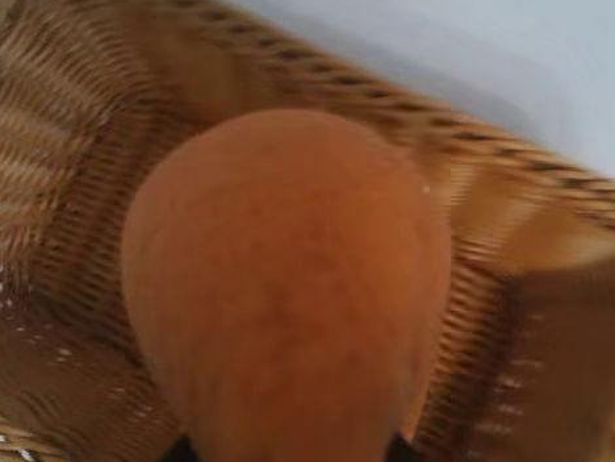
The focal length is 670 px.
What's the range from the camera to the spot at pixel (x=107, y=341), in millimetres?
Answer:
304 mm
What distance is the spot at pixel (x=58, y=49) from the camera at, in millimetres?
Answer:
266 mm
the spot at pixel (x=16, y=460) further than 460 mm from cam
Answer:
No
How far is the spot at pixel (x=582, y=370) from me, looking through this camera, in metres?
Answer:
0.242 m
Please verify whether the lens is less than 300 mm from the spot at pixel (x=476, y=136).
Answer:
Yes
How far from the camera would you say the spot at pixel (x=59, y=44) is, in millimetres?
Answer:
264 mm
